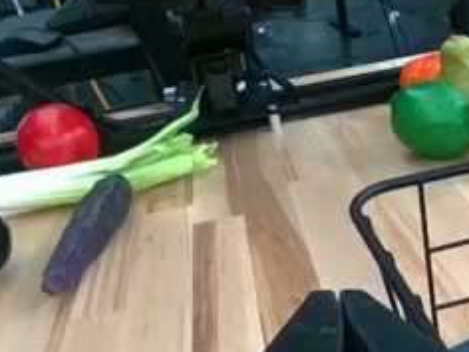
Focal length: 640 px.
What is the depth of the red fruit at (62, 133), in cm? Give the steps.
Actual span ≈ 7.8 cm
Endpoints: (17, 141), (94, 128)
Span in pixels = √((94 − 17)² + (141 − 128)²) = 78 px
Depth = focal length × actual span ÷ span in pixels = 640 × 7.8 ÷ 78 = 64.0 cm
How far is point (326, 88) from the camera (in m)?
0.794
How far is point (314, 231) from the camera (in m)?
0.504
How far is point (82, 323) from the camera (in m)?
0.439
